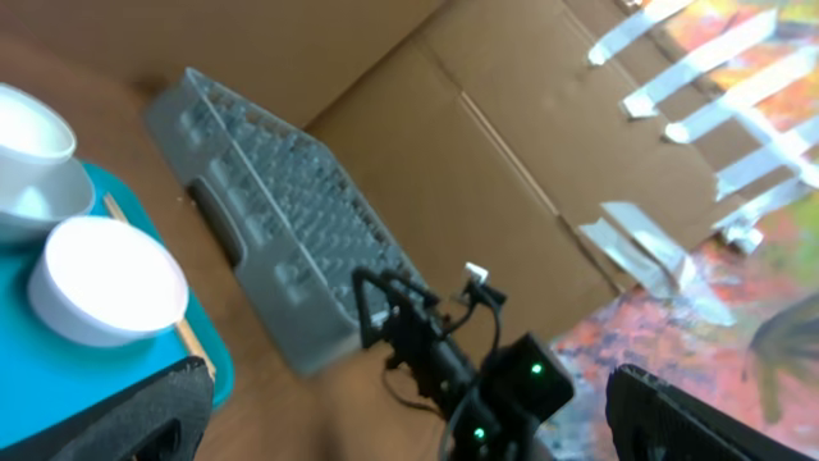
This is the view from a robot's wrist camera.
Operator: left or right to line up w/ the bowl at (106, 283)?
Robot: left
Operator: How much approach distance remains between the fingertips and the bowl at (106, 283)? Report lengths in mm. Roughly is fine. Digits only.
Robot: 213
